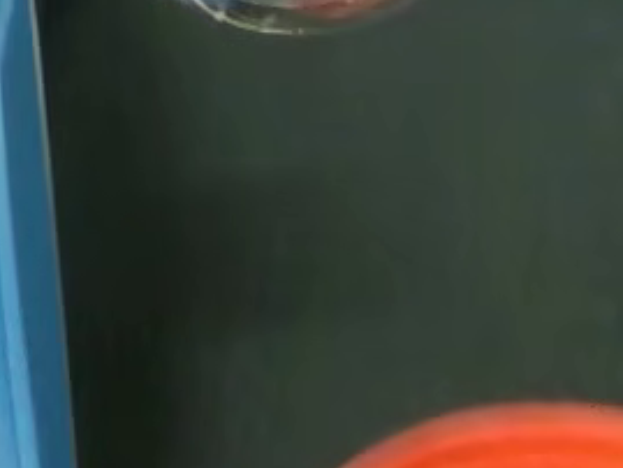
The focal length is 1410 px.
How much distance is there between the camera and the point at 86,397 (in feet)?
1.02

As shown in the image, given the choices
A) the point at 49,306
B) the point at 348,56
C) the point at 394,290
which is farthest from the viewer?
the point at 348,56

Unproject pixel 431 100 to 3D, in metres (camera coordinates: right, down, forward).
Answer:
(0.029, -0.032, 0.346)

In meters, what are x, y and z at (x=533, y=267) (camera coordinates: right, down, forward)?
(0.046, 0.007, 0.307)

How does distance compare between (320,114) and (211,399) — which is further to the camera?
(320,114)

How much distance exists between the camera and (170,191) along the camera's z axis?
13.59 inches

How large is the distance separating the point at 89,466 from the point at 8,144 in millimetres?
70

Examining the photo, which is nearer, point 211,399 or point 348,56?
point 211,399

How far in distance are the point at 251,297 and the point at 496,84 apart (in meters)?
0.08

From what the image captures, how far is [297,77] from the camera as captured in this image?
1.185ft

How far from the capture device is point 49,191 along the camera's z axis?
0.30m

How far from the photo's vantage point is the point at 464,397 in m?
0.29

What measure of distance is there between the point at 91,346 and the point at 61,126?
7.5cm

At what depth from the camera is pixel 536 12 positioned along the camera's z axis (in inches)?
14.10

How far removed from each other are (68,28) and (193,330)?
0.395ft

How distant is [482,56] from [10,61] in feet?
0.38

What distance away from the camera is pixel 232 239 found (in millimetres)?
331

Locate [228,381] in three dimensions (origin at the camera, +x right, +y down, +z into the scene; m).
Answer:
(-0.018, 0.031, 0.305)

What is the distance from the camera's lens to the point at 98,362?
0.32 meters

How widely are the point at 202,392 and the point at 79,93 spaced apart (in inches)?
4.26

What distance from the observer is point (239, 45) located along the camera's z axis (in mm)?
376

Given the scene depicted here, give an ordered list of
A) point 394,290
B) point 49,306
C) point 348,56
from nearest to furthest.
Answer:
point 49,306
point 394,290
point 348,56
